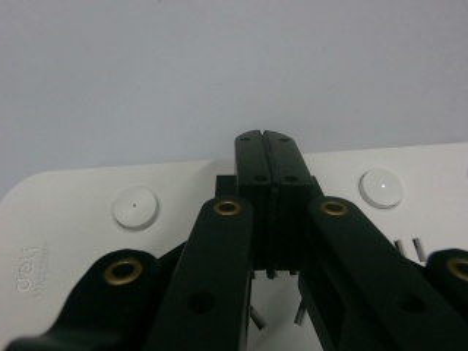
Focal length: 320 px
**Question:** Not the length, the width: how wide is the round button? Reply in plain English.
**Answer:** Side to side, the width of the round button is about 0.014m.

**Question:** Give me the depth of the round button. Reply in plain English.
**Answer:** The round button appears at a camera distance of 0.104m.

